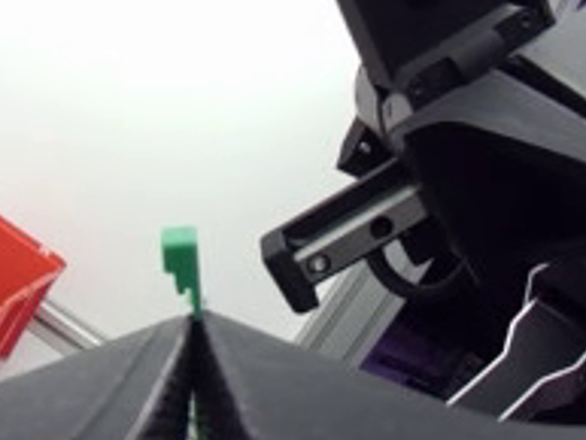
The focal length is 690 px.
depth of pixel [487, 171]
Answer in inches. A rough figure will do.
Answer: 7
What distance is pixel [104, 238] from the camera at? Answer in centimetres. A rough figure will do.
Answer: 81
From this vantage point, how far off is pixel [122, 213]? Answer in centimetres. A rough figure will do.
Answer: 81
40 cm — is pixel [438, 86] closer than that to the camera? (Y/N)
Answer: Y
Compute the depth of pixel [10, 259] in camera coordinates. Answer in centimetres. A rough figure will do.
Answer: 69
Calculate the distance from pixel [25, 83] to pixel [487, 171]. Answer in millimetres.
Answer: 740
